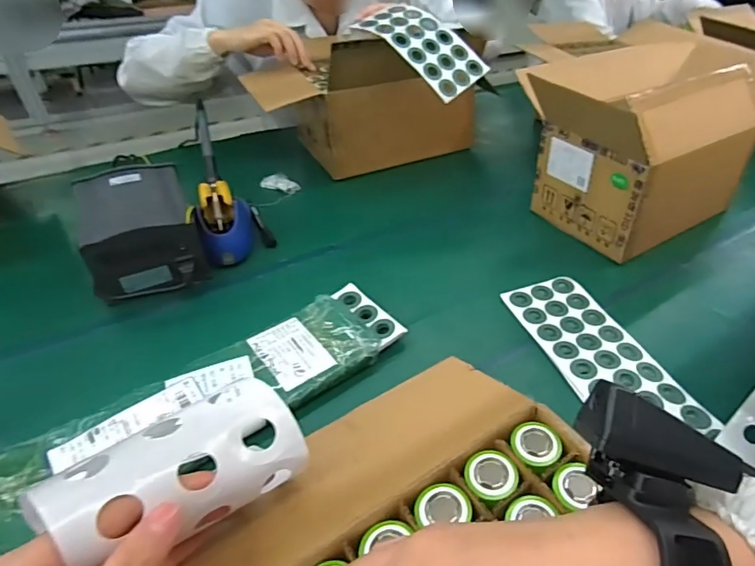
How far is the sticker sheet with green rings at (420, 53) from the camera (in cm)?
79.7
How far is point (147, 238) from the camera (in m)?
0.636
